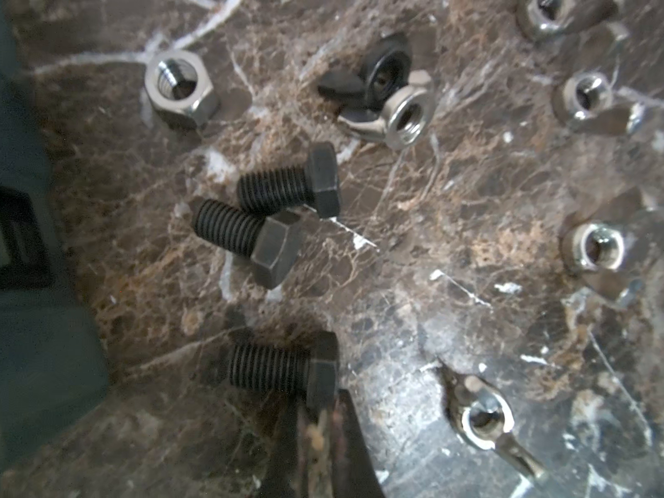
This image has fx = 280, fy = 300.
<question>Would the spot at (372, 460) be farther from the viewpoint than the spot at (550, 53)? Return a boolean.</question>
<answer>false</answer>
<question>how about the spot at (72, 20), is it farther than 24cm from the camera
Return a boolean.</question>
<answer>false</answer>
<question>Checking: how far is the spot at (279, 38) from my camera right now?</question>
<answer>11cm</answer>
